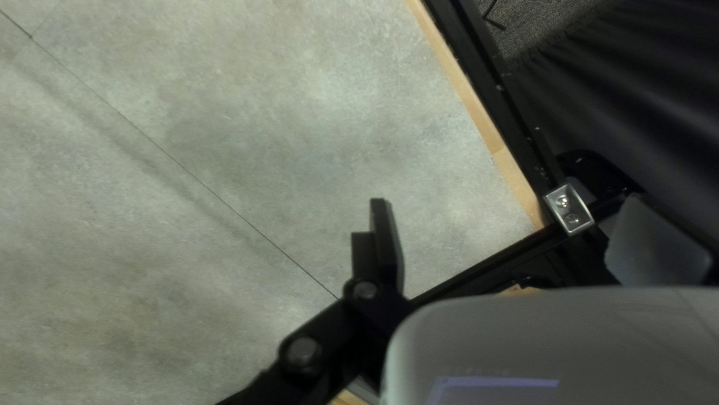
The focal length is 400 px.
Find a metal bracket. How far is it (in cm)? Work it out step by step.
Position in the image: (567, 207)
Edge pixels: (555, 188), (582, 230)
Apparent span = √((582 − 555)² + (230 − 188)²) = 50 px
Actual span ≈ 3.4 cm
Depth = focal length × actual span ÷ apparent span = 400 × 3.4 ÷ 50 = 27.2 cm
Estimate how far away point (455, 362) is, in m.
0.070
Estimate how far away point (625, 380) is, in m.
0.065
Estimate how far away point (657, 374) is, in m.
0.066
